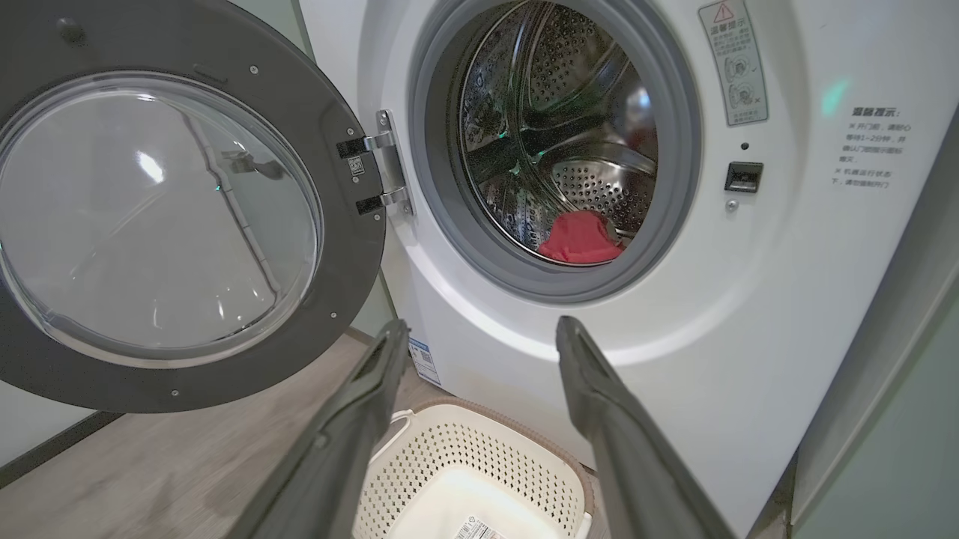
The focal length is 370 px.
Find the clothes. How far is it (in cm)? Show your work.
Position in the image: (581, 239)
Endpoints: (548, 237), (619, 237)
Apparent span = 619 - 548 = 71 px
Real span: about 10.1 cm
Depth = focal length * real span / apparent span = 370 * 10.1 / 71 = 52.6 cm
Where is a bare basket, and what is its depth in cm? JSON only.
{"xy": [479, 457], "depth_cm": 57.7}
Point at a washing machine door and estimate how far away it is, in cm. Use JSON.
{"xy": [158, 218], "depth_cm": 36.1}
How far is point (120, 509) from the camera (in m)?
0.655
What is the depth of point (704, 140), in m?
0.271
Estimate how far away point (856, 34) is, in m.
0.183
